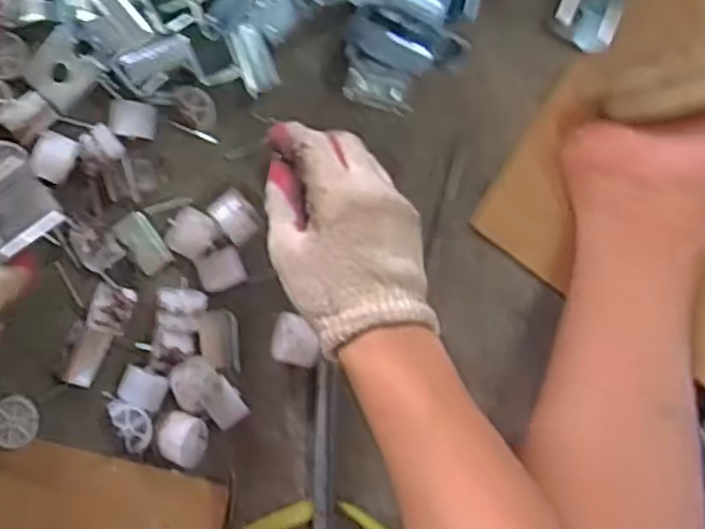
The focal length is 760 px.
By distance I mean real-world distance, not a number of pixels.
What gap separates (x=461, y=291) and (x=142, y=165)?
28.0cm

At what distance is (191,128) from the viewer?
1.819 ft

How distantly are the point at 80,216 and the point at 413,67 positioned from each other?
27.2cm

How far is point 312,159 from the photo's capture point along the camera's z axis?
1.514 ft

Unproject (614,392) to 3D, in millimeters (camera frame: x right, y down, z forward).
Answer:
(174, 85, 619)

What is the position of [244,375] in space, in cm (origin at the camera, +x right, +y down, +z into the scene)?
(-8.7, 8.4, 60.4)

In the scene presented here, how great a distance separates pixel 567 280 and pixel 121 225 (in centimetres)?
35.2

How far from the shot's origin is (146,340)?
564mm

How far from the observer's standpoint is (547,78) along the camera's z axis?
66.7 centimetres

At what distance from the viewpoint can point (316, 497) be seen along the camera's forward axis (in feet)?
2.041

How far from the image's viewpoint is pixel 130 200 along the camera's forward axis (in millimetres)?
542

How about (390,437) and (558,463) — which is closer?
(390,437)

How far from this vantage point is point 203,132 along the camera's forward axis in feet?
1.806

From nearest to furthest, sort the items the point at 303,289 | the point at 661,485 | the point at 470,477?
the point at 470,477
the point at 303,289
the point at 661,485

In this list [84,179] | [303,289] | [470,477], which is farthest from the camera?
[84,179]

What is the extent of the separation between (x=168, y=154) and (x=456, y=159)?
0.232m

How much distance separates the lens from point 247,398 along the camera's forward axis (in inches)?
23.84

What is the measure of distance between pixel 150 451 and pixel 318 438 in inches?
5.04

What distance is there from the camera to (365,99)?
57.1 centimetres

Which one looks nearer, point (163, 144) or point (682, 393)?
point (163, 144)

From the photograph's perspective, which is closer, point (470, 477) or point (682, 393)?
point (470, 477)

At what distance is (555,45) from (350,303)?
1.123 feet

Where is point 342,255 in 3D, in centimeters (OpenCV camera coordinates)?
(-0.9, -0.6, 44.6)
